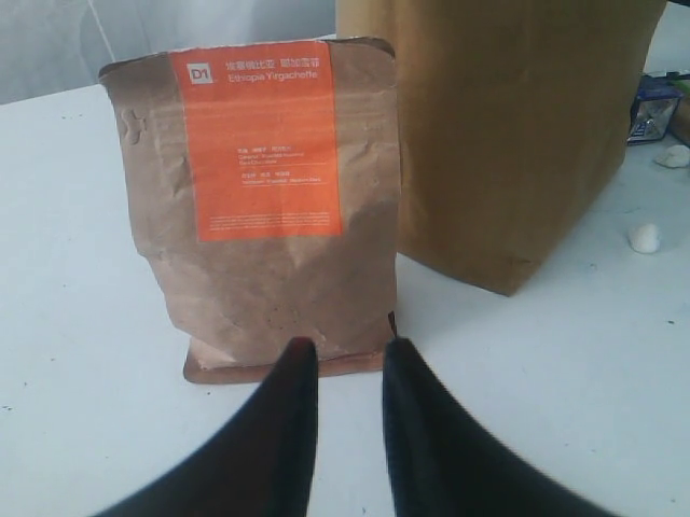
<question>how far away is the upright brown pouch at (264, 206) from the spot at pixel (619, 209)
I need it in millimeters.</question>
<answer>299 mm</answer>
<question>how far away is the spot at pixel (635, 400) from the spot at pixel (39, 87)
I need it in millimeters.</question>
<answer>752 mm</answer>
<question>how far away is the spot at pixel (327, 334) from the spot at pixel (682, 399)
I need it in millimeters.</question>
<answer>188 mm</answer>
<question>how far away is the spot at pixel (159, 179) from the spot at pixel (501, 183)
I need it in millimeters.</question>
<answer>184 mm</answer>
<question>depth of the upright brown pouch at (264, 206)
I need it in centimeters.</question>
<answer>24.0 cm</answer>
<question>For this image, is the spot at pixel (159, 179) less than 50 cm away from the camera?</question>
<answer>Yes</answer>
